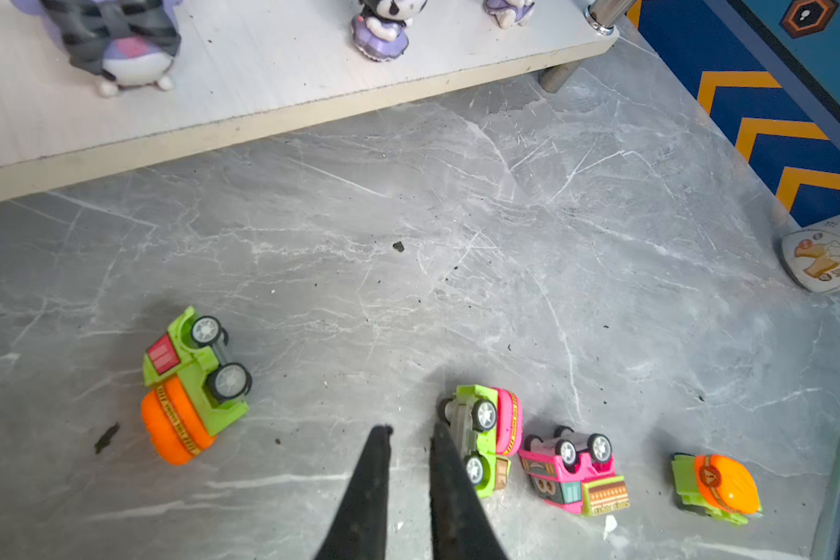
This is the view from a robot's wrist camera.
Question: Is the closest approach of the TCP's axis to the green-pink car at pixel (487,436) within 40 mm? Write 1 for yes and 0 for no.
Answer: 0

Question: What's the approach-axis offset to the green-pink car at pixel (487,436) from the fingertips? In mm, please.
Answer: Approximately 54 mm.

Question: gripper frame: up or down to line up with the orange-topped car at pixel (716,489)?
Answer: To aim directly at the orange-topped car at pixel (716,489), the end effector must shift, in its own frame, down.

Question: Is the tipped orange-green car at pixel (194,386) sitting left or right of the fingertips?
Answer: For the tipped orange-green car at pixel (194,386), it's left.

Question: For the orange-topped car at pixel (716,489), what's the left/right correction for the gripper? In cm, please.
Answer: Roughly 18 cm right for the orange-topped car at pixel (716,489).

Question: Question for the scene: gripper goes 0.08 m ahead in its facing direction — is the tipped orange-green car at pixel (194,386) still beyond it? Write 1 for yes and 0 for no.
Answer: 0

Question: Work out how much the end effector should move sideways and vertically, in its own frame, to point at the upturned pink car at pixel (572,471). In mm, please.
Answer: In the gripper frame, pointing the fingers straight at the upturned pink car at pixel (572,471) calls for a shift of 84 mm right and 93 mm down.

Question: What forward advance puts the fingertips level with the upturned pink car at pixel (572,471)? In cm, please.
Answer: Approx. 5 cm.

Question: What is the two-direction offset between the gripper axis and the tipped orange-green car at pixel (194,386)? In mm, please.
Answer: In the gripper's own frame, pointing the fingers straight at the tipped orange-green car at pixel (194,386) calls for a shift of 83 mm left and 24 mm down.

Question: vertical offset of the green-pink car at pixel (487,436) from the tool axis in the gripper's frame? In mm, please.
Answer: The gripper's vertical error to the green-pink car at pixel (487,436), expressed in its own frame, is 70 mm down.

